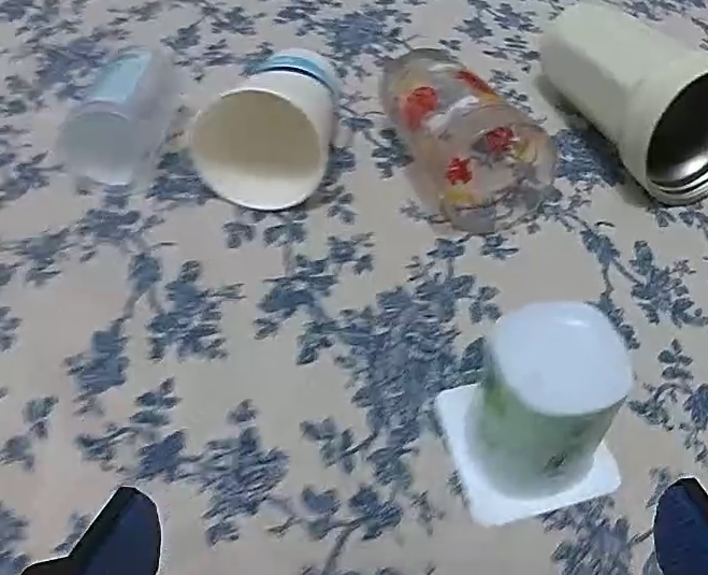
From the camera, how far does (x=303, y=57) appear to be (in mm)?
364

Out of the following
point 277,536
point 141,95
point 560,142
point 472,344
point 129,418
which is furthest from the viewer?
point 560,142

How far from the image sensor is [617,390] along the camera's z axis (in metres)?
0.20

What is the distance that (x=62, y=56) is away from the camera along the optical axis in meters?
0.49

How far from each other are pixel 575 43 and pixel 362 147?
5.88 inches

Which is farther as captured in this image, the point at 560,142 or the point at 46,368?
the point at 560,142

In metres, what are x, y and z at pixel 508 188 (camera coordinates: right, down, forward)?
(0.085, -0.055, 0.357)

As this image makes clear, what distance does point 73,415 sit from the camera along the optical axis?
0.26 m

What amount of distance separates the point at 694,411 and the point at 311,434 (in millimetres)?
169

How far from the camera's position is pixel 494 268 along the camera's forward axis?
0.32 m

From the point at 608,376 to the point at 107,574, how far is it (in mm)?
167

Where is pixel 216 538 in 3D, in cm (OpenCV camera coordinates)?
(-5.2, 9.2, 22.8)

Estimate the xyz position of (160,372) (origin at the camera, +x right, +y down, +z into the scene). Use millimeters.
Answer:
(-85, 36, 279)

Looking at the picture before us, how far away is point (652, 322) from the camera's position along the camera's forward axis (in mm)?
296

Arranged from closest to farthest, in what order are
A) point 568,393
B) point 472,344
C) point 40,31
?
point 568,393 < point 472,344 < point 40,31

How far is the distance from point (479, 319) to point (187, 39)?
0.34 meters

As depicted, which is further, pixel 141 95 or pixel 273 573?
pixel 141 95

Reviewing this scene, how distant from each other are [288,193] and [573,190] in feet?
0.53

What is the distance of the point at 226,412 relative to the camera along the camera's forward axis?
10.46 inches

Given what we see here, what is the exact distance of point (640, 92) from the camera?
319 millimetres

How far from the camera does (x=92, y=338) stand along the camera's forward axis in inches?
11.44

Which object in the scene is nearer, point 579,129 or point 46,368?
point 46,368

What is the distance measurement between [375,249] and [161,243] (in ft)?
0.36
